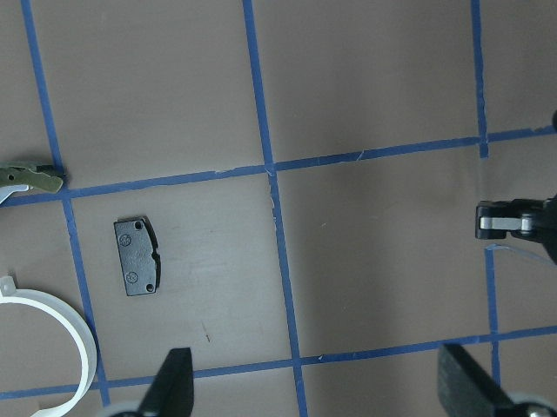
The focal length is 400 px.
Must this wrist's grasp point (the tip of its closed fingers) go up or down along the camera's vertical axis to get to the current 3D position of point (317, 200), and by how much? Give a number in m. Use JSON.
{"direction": "up", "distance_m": 0.069}

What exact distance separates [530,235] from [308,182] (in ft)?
0.765

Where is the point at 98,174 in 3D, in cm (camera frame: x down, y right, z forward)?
(-4.1, -20.8, 46.2)

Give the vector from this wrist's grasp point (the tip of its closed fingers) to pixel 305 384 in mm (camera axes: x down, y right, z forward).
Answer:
(157, 18, 336)

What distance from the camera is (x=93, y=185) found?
0.464 m

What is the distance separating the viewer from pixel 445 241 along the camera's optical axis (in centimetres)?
47.1

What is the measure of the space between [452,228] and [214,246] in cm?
27.8

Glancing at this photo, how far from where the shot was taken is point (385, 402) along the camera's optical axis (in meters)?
0.499

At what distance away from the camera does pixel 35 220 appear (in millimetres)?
470

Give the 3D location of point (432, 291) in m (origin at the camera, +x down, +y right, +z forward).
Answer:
(0.097, 0.179, 0.479)

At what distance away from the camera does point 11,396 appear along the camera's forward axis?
1.640 ft

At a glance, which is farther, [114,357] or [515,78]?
[114,357]

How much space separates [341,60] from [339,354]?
0.343 meters

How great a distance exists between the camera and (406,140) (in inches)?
17.92

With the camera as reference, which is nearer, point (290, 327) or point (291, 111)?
point (291, 111)

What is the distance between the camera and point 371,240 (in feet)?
1.545

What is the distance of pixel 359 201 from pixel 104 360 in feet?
1.194

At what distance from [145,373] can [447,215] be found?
0.409 meters

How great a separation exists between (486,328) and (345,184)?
0.245m

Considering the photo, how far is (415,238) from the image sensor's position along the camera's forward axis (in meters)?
0.470

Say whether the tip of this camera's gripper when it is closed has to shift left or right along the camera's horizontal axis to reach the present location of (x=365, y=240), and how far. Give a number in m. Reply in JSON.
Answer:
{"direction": "right", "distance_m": 0.086}

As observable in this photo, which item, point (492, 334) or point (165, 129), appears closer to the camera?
point (165, 129)

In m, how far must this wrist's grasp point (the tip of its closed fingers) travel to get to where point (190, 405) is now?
0.049

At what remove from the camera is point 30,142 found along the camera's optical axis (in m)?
0.458

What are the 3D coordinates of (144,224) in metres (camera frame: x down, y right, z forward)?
(0.017, -0.155, 0.462)
